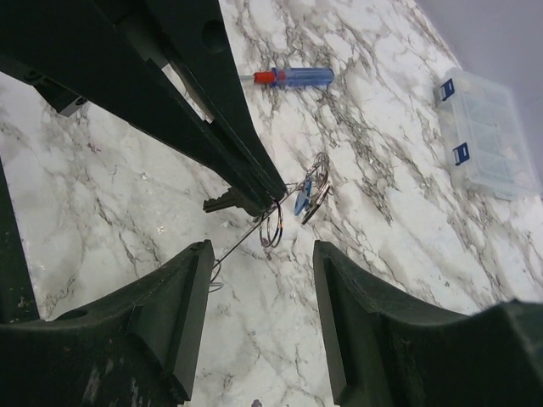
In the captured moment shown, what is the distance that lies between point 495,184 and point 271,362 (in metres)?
0.389

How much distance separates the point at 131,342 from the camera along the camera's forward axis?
0.068 m

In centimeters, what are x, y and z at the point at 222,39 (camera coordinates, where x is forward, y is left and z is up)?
(9.8, 1.5, 4.9)

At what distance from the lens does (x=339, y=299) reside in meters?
0.092

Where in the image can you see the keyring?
[281, 223]

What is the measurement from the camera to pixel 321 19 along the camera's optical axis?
20.72 inches

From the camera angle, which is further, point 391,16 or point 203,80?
point 391,16

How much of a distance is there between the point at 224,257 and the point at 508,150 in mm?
451

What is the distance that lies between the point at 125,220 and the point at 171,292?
0.251 m

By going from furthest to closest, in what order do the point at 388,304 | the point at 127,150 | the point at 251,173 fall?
the point at 127,150, the point at 251,173, the point at 388,304

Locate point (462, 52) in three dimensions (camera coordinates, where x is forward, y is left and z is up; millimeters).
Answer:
(615, -353, 286)

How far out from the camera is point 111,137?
1.122 feet

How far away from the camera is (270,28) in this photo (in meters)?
0.480

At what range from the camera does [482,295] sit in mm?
431

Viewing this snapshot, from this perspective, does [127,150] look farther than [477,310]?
No

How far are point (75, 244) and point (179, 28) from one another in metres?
0.272

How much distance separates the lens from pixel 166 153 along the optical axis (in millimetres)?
356

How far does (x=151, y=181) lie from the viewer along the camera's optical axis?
339 mm
